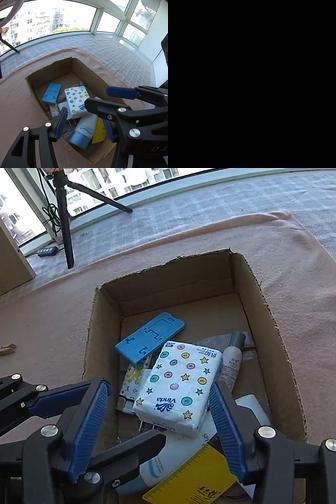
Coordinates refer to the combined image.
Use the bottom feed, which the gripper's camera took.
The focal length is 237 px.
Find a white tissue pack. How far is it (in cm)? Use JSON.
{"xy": [180, 386], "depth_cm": 18.1}
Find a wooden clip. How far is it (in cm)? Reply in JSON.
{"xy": [5, 350], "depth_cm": 35.9}
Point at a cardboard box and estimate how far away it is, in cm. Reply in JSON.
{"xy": [281, 350], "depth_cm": 16.4}
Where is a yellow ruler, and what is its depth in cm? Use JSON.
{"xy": [190, 485], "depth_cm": 15.9}
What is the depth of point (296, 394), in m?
0.14
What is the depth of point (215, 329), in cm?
25.7
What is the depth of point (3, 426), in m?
0.11
